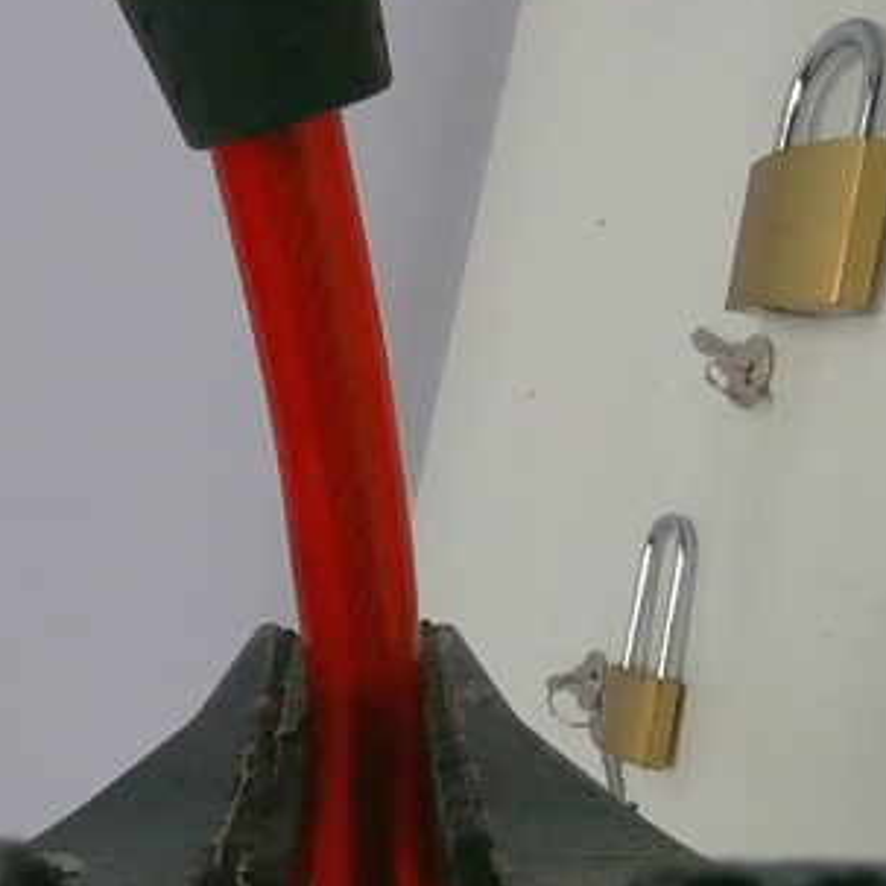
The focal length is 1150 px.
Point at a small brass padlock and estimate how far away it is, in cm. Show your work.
Position in the image: (817, 211)
Edge pixels: (797, 312), (853, 22)
Apparent span = √((853 − 797)² + (312 − 22)²) = 295 px
Physical span ≈ 7.4 cm
Distance = focal length × physical span / apparent span = 1150 × 7.4 / 295 = 28.8 cm
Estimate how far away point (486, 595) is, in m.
0.48
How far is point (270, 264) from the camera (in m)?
0.10
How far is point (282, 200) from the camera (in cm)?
10.1
